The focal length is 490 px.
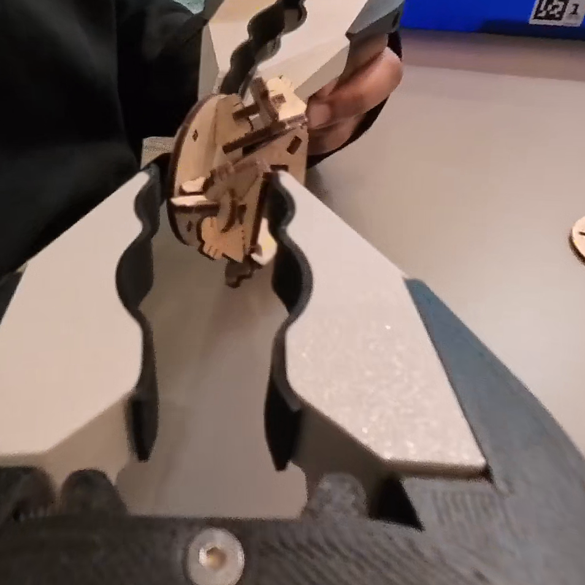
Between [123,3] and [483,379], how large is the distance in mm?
365

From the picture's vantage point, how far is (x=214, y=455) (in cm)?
20.7

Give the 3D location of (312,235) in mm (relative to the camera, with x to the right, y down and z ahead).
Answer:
(3, -13, 106)

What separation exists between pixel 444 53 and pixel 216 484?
41.8 cm

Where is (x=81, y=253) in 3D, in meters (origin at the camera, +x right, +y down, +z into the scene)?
(-0.042, -0.008, 0.092)

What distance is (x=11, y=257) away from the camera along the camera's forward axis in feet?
0.781

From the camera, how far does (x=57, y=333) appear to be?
7.7 centimetres

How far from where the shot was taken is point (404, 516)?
0.069 m

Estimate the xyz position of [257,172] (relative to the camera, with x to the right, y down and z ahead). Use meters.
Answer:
(-0.011, -0.036, 0.143)

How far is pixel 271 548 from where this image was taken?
0.182 feet

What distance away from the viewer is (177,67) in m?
0.342

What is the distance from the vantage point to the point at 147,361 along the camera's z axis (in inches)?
2.97

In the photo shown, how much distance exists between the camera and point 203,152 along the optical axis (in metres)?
0.146

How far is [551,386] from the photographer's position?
23.7 cm
